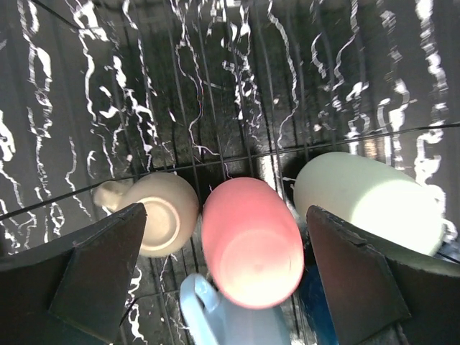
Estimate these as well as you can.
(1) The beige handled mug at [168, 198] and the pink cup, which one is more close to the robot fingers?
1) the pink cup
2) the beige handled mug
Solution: 1) the pink cup
